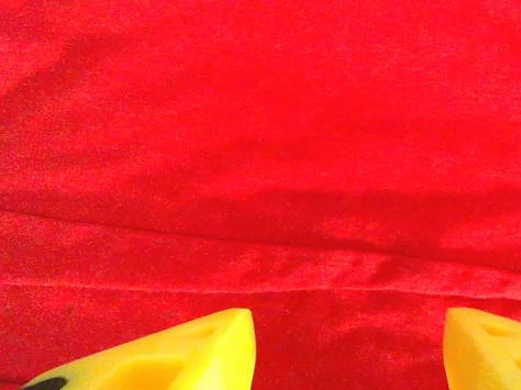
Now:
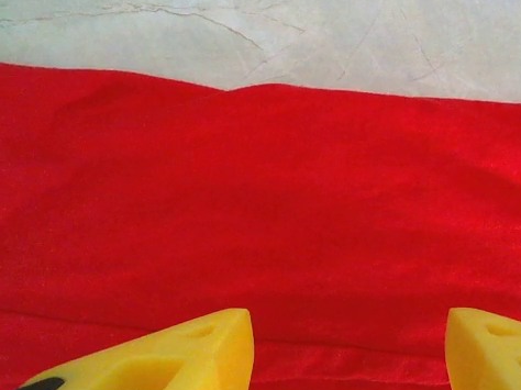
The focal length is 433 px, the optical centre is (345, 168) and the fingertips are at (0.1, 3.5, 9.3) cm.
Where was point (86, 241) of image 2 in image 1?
[81, 130]
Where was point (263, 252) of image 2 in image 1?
[279, 143]
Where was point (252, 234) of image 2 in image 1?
[266, 122]
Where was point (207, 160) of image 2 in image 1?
[209, 34]
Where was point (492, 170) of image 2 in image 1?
out of view
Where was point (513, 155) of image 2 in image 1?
out of view
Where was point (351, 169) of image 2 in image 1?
[380, 42]
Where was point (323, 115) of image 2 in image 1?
out of view
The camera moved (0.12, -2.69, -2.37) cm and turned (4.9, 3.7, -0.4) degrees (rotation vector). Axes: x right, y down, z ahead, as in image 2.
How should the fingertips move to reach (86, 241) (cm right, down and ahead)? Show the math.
Match in image 1: (81, 130)
Lens distortion: small
Without the rotation = (81, 130) rotated by (-4.9, -3.7, 0.4) degrees = (42, 164)
Disparity in y = 164 − 241 = -77 px
Pixels from centre = 164 − 168 = -4 px
Depth = (focal length × move down − pixels from centre × move ahead) ÷ disparity = (433 × (-2.69) − (-4) × (-2.37)) ÷ (-77) = (-1164.77 − 9.48) ÷ (-77) = -1174.25 ÷ (-77) = 15.2 cm
Right of the camera = (x − centre x) × depth ÷ focal length = (86 − 345) × 15.2 ÷ 433 = -9.1 cm
Down from the camera = (y − centre y) × depth ÷ focal length = (241 − 168) × 15.2 ÷ 433 = 2.6 cm
From the fingertips = (right, down, depth) − fingertips = (-9.1, 2.6, 15.2) − (0.1, 3.5, 9.3) = (-9.2, -0.9, 5.9) cm
Would closing now pinch that exact spot? no
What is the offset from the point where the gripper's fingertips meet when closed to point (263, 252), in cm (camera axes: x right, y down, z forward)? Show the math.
Match in image 1: (279, 143)
Lens distortion: small
Without the rotation = (279, 143) rotated by (-4.9, -3.7, 0.4) degrees = (250, 179)
Disparity in y = 179 − 252 = -73 px
Pixels from centre = 179 − 168 = 11 px
Depth = (focal length × move down − pixels from centre × move ahead) ÷ disparity = (433 × (-2.69) − 11 × (-2.37)) ÷ (-73) = (-1164.77 − (-26.07)) ÷ (-73) = -1138.7 ÷ (-73) = 15.6 cm
Right of the camera = (x − centre x) × depth ÷ focal length = (263 − 345) × 15.6 ÷ 433 = -3.0 cm
Down from the camera = (y − centre y) × depth ÷ focal length = (252 − 168) × 15.6 ÷ 433 = 3.0 cm
From the fingertips = (right, down, depth) − fingertips = (-3.0, 3.0, 15.6) − (0.1, 3.5, 9.3) = (-3.1, -0.5, 6.3) cm
Would closing now pinch that exact spot? no
